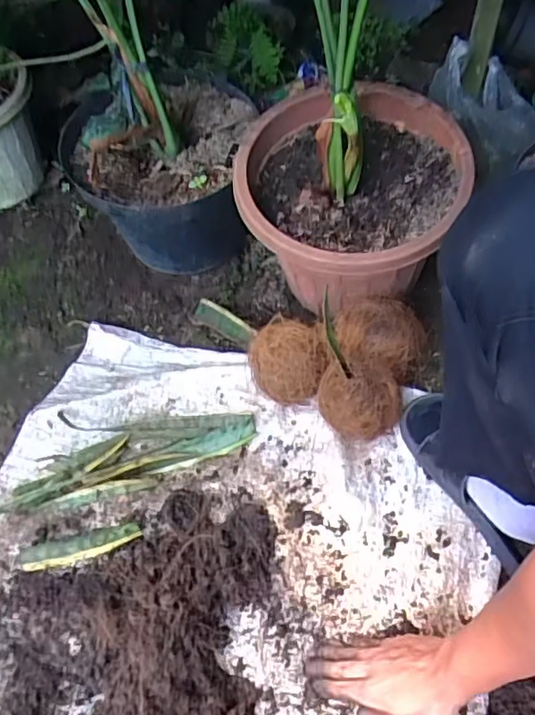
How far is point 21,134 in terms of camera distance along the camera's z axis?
0.958 meters

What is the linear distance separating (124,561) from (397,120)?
26.08 inches

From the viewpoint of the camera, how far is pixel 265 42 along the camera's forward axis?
1127mm

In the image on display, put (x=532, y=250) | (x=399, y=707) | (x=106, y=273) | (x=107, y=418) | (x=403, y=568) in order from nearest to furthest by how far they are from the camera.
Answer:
1. (x=532, y=250)
2. (x=399, y=707)
3. (x=403, y=568)
4. (x=107, y=418)
5. (x=106, y=273)

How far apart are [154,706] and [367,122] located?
744 millimetres

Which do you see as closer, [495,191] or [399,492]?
[495,191]

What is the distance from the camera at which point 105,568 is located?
687mm

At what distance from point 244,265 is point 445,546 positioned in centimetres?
53.3

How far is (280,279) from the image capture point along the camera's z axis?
3.065ft

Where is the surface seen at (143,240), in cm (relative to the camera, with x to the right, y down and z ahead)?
(-17.6, -16.7, 85.2)

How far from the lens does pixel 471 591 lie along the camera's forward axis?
0.657m

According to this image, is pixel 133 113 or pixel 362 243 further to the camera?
pixel 133 113

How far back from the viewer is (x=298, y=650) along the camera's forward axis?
643 millimetres

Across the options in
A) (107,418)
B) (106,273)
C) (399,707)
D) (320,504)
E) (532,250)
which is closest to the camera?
(532,250)

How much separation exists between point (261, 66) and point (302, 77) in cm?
11.6

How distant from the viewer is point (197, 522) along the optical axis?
71.4 cm

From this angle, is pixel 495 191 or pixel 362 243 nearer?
pixel 495 191

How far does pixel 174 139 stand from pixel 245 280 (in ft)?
0.802

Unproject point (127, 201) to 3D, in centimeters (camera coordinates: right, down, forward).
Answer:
(-18.0, -20.3, 77.4)

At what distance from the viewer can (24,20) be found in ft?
3.821

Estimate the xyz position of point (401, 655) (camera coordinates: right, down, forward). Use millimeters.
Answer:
(131, 291, 562)

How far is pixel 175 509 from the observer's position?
0.708 metres

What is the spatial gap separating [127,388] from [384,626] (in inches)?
17.43
